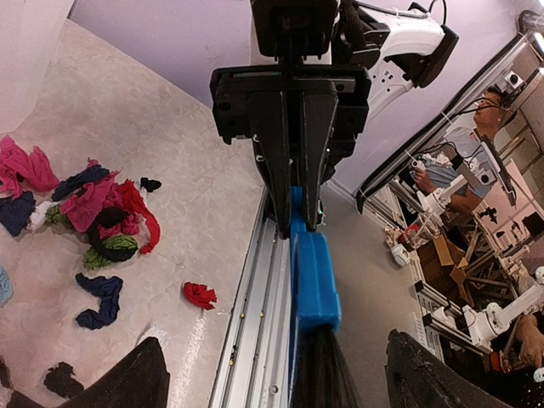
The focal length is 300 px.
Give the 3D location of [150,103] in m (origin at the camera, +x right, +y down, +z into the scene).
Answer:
(-0.248, -0.204, 0.550)

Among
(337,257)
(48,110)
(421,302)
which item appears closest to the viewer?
(48,110)

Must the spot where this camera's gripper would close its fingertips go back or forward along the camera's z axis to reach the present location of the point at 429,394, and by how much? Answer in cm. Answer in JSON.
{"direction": "back", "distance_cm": 3.1}

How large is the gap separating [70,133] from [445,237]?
3.420m

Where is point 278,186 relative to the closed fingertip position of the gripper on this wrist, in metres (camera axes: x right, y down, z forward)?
(0.001, -0.060, 0.058)

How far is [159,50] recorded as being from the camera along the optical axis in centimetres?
67.2

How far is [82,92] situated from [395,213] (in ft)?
3.317

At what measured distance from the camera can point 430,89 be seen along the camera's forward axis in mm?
658

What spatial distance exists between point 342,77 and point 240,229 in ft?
1.146

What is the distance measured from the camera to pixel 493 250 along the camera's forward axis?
9.547 feet

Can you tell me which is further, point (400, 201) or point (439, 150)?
point (400, 201)

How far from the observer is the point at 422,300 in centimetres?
73.0

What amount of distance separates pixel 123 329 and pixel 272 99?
269 mm

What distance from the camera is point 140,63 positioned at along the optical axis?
629 mm

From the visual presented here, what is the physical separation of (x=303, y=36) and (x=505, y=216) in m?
4.498

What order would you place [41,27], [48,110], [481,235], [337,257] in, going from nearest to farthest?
[41,27]
[48,110]
[337,257]
[481,235]

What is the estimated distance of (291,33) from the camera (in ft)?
0.392

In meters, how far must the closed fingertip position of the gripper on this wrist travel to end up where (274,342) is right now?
0.313

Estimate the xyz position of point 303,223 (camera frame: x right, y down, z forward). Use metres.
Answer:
(0.015, 0.010, 0.148)

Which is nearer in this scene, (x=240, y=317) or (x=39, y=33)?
(x=39, y=33)

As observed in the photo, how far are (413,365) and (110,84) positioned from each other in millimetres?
636

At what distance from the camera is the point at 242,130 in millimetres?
184

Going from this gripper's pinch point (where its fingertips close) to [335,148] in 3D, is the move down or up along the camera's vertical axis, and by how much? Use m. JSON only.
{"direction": "up", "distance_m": 0.089}

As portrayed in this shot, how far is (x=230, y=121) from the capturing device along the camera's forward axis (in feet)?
0.589

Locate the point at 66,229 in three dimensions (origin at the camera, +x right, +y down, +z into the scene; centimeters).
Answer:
(-24.0, 3.0, 29.3)

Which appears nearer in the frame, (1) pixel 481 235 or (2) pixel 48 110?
(2) pixel 48 110

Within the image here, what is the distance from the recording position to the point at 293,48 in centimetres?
13.1
